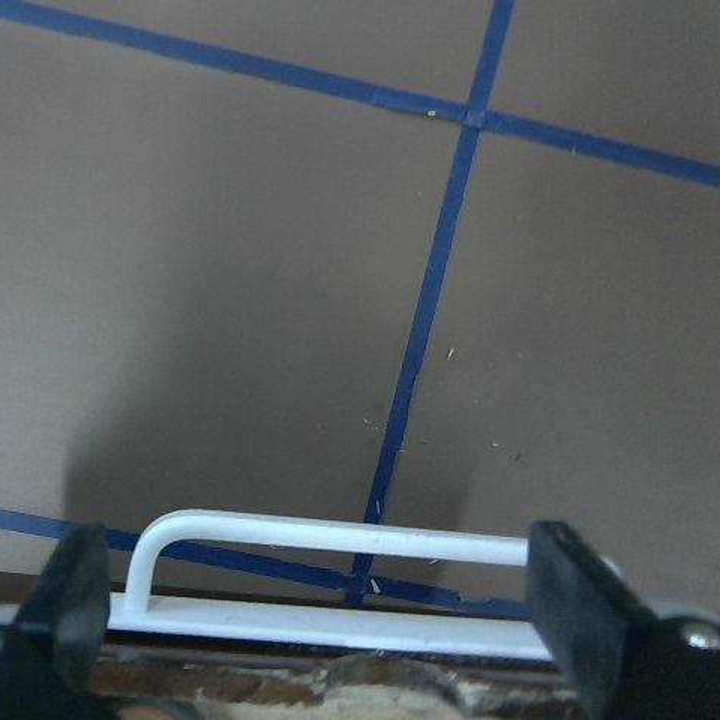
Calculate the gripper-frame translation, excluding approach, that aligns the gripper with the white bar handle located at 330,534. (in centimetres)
0.7 to the right; 3.0 down

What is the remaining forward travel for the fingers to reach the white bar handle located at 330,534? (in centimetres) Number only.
5.9

